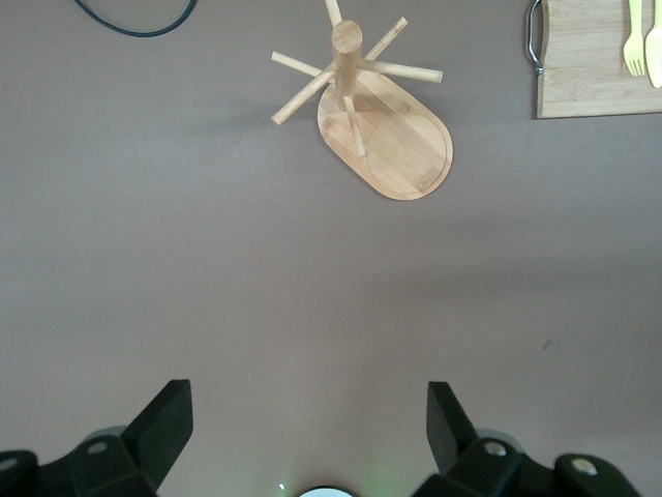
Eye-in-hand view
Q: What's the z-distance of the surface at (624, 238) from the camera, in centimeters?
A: 62.3 centimeters or so.
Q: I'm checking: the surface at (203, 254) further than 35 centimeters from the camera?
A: yes
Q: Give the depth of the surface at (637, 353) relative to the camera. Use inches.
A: Depth: 25.8 inches.
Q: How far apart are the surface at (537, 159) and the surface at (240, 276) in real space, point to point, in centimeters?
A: Roughly 49.4 centimeters in a straight line.
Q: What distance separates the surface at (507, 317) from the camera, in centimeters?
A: Roughly 64.9 centimeters from the viewpoint.
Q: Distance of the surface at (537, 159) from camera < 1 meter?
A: yes
